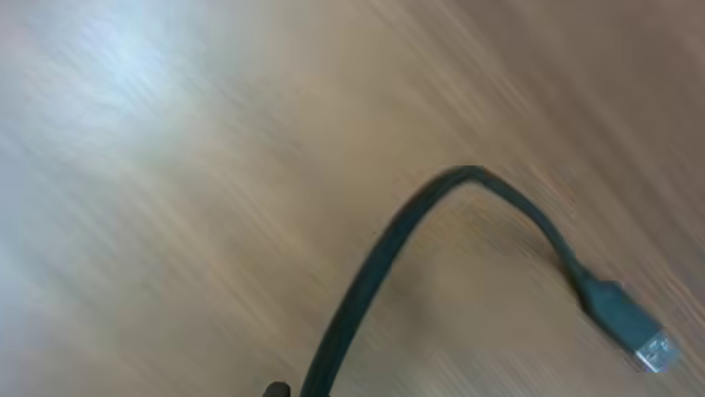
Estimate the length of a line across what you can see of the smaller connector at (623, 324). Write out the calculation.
Actual size ≈ 1.7 cm
Edge pixels: (611, 337), (641, 306)
Size in the image = sqrt((641 - 611)^2 + (337 - 306)^2) = 43 px
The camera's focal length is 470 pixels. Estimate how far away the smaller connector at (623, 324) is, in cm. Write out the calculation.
Depth = focal length * actual size / size in the image = 470 * 1.7 / 43 = 18.6 cm
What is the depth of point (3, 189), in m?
0.140
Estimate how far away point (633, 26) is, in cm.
16.7
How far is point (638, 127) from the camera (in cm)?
17.1
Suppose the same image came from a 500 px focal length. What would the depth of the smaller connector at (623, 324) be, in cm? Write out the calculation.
Depth = focal length * actual size / size in the image = 500 * 1.7 / 43 = 19.8 cm
